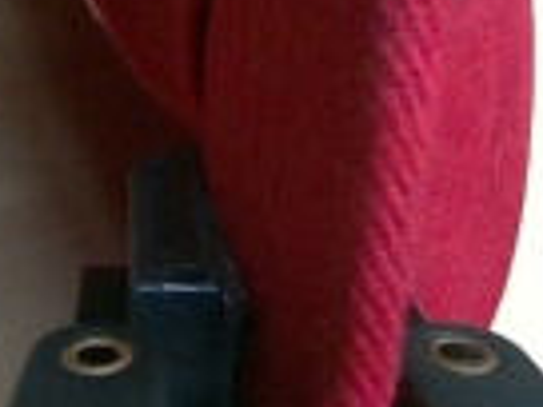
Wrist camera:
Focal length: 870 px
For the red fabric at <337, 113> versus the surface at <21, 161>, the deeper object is the surface at <21, 161>.
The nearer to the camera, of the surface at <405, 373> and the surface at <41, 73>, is the surface at <405, 373>.
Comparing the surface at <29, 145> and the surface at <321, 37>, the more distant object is the surface at <29, 145>.
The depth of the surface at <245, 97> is 8.5 cm.
